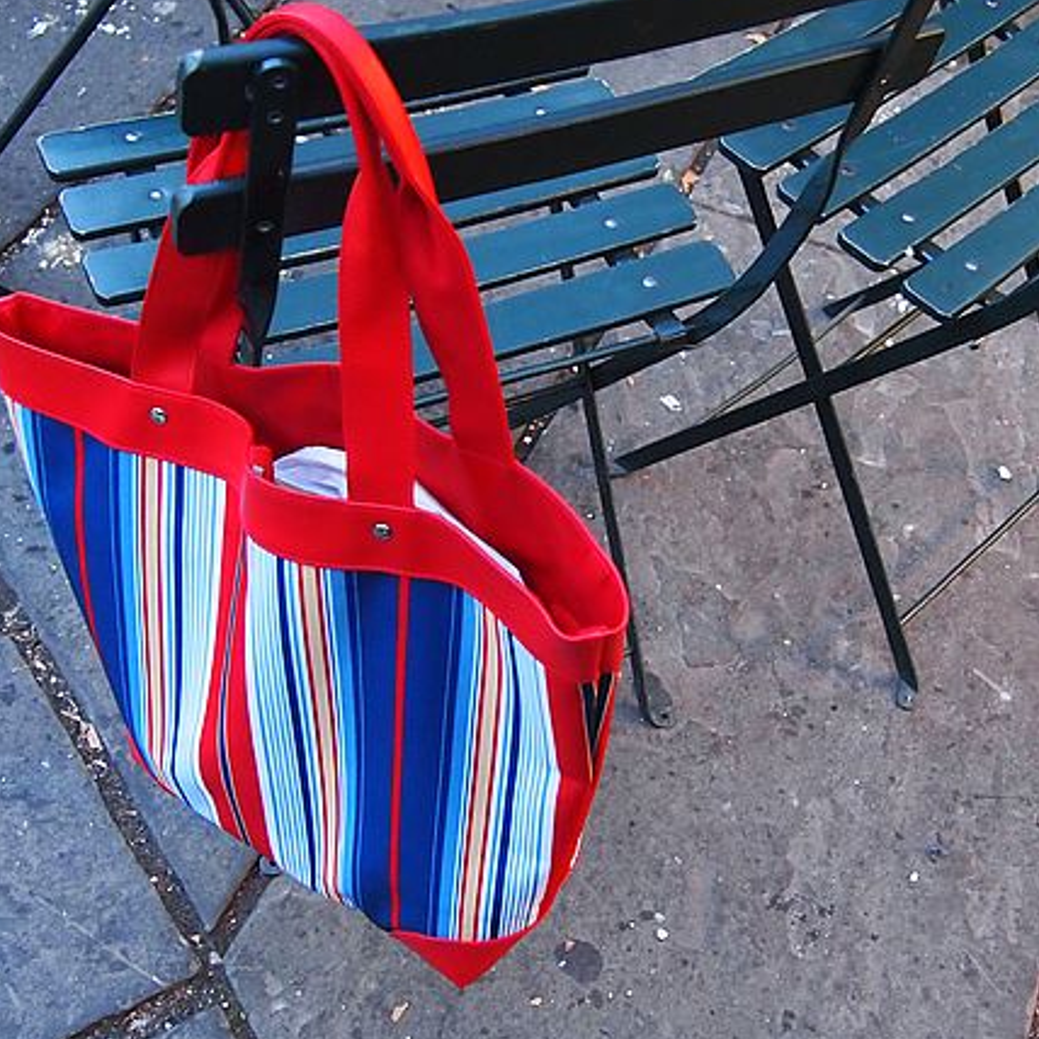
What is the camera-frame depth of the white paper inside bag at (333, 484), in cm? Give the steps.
Edge pixels: (272, 465), (515, 566)
True span across the line of sight ≈ 23.0 cm
Span in pixels = √((515 − 272)² + (566 − 465)²) = 263 px
Focal length ≈ 1570 px
Depth = focal length × true span ÷ span in pixels = 1570 × 23.0 ÷ 263 = 137.3 cm
